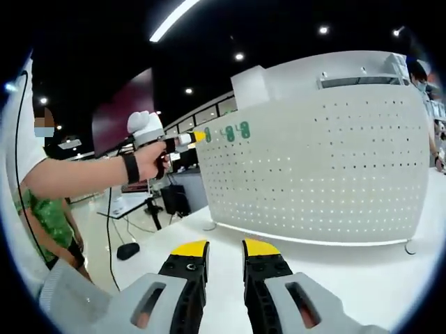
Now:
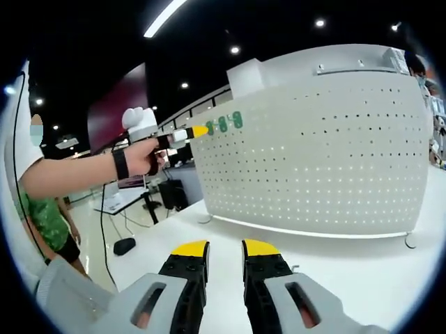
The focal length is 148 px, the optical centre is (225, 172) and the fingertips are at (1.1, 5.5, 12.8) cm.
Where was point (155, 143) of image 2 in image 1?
[163, 146]
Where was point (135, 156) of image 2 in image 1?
[145, 160]
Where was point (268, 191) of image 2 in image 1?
[273, 200]
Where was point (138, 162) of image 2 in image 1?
[148, 166]
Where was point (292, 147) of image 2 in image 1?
[297, 158]
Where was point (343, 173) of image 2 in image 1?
[345, 184]
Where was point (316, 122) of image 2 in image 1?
[319, 134]
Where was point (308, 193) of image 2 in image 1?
[312, 202]
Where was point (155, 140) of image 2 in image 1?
[163, 143]
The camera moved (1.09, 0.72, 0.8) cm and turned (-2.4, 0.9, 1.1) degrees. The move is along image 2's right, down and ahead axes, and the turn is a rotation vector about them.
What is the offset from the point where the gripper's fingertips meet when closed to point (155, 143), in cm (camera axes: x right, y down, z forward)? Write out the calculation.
Match in image 1: (163, 146)
Lens distortion: small
Corrected for the turn = (163, 146) rotated by (2.4, -0.9, -1.1) degrees = (159, 141)
Disparity in x = 159 − 155 = 4 px, too small to triangulate
Estimated depth ≈ 28.0 cm
Right of the camera ≈ -14.5 cm
Down from the camera ≈ -6.0 cm
From the fingertips = (right, down, depth) − fingertips = (-14.5, -6.0, 28.0) − (1.1, 5.5, 12.8) = (-15.6, -11.5, 15.2) cm
Between the fingers? no
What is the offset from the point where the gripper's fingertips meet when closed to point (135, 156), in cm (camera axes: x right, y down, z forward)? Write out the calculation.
Match in image 1: (145, 160)
Lens distortion: too large to triangulate
Estimated depth ≈ 25.0 cm
Right of the camera ≈ -17.6 cm
Down from the camera ≈ -3.0 cm
From the fingertips = (right, down, depth) − fingertips = (-17.6, -3.0, 25.0) − (1.1, 5.5, 12.8) = (-18.7, -8.5, 12.2) cm
Between the fingers? no
